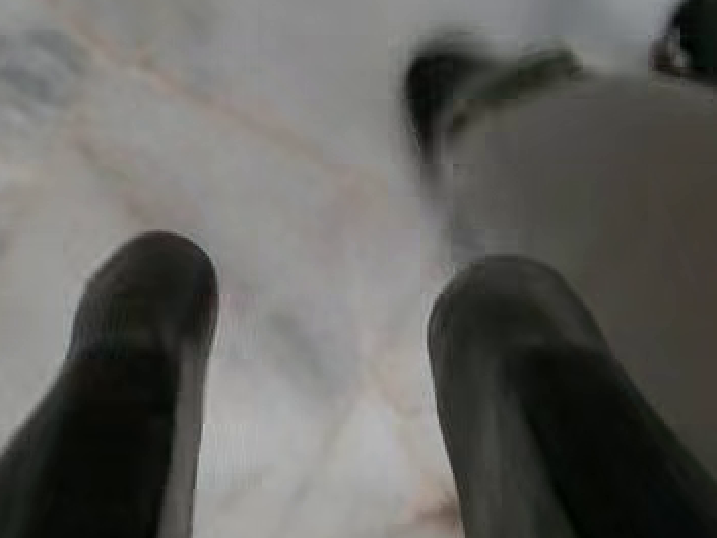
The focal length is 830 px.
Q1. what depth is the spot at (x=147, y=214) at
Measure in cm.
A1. Around 61.2 cm.

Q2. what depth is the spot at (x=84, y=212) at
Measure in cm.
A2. Around 60.8 cm.

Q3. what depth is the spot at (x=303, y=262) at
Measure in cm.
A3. Around 63.5 cm.

